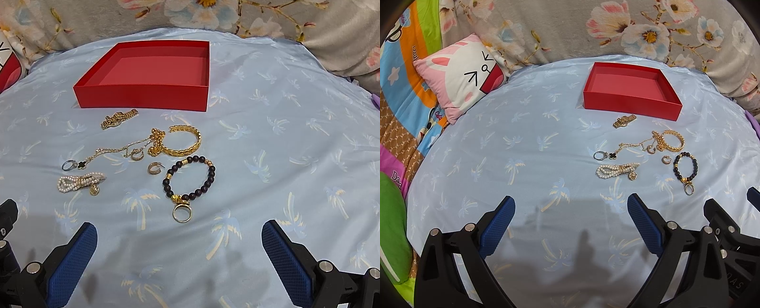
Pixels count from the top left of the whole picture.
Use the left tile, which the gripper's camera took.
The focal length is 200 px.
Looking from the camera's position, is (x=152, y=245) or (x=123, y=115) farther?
(x=123, y=115)

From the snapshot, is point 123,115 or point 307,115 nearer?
point 123,115

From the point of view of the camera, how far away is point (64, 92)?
400 mm

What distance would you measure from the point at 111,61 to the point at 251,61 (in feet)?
1.138

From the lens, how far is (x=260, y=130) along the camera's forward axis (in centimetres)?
31.6

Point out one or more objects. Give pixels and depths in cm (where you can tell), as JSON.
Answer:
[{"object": "gold chain", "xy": [157, 142]}, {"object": "clover necklace", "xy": [82, 165]}, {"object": "blue sheet", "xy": [278, 150], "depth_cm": 28.7}, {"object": "gold bangle", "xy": [184, 141]}, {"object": "gold ring", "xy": [182, 214]}, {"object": "gold watch", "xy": [118, 118], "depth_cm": 31.7}]

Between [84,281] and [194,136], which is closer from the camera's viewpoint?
[84,281]

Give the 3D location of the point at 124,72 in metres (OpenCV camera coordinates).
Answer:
(-0.152, -0.196, 0.442)

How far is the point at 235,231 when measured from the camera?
0.661 feet

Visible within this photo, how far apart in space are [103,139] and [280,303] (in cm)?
31.7

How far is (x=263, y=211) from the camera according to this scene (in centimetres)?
21.8

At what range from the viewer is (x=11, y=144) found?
28.2cm

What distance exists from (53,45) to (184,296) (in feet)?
2.682

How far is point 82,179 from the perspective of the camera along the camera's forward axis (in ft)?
0.753

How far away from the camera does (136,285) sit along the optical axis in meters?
0.159

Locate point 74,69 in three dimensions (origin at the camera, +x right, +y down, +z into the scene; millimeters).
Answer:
(-317, -244, 472)

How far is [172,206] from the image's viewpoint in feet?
0.723

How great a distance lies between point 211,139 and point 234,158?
0.046 metres
